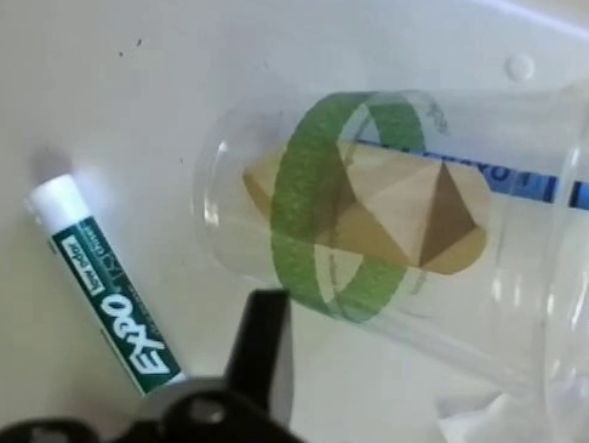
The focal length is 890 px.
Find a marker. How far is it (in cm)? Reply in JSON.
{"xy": [57, 205], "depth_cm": 30.6}
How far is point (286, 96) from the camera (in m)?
0.284
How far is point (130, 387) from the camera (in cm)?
33.6
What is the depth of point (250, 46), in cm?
28.4
